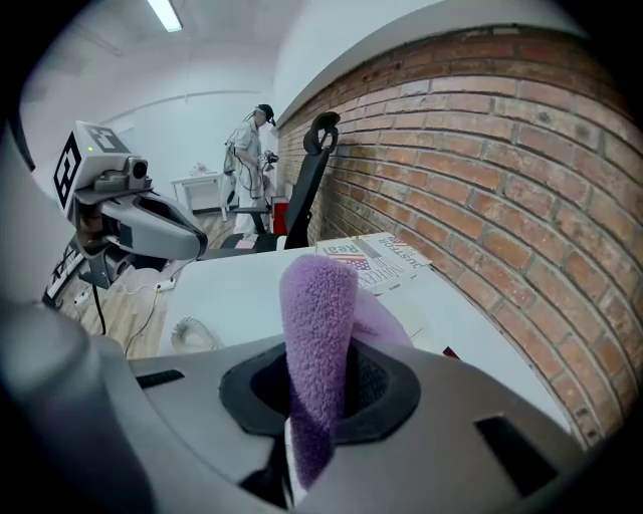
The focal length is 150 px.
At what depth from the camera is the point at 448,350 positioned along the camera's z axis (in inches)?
4.75

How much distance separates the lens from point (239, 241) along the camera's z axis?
0.93m

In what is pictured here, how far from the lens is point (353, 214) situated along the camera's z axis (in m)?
0.69

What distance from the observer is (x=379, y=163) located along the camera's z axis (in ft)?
1.61

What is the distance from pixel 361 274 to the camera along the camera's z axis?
0.903 ft

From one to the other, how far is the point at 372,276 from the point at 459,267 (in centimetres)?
25.4

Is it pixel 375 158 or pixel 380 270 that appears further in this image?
pixel 375 158

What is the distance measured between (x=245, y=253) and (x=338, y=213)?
517 mm

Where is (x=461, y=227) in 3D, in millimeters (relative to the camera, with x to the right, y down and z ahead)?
(338, -70, 289)

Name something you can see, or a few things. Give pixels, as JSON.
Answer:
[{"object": "person", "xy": [251, 151]}]

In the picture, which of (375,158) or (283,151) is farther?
(283,151)

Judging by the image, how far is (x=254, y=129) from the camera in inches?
47.34

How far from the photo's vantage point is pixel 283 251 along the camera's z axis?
37.3 centimetres

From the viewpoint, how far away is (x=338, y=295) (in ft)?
0.23

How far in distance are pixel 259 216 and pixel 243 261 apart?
0.81 meters

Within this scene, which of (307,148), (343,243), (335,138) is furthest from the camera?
(307,148)

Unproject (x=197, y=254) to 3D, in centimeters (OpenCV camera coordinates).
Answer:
(-11.4, -0.2, 11.5)

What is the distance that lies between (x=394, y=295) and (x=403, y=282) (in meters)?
0.06
